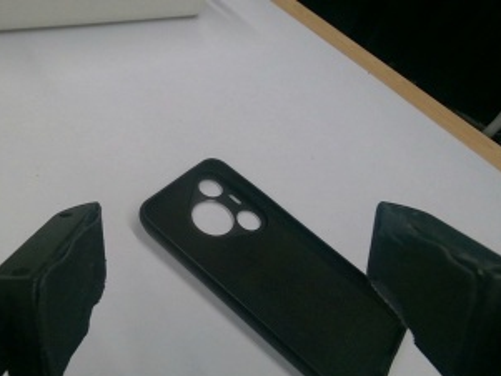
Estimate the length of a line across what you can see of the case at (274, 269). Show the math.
Real size ≈ 17.1 cm
Edges: (176, 180), (387, 373)
Size in the image = sqrt((387 - 176)^2 + (373 - 180)^2) = 286 px
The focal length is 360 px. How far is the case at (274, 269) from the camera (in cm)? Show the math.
Depth = focal length * real size / size in the image = 360 * 17.1 / 286 = 21.5 cm
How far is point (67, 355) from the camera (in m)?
0.073
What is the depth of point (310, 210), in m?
0.267
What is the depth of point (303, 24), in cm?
50.0
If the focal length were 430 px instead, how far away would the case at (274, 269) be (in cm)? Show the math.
Depth = focal length * real size / size in the image = 430 * 17.1 / 286 = 25.7 cm
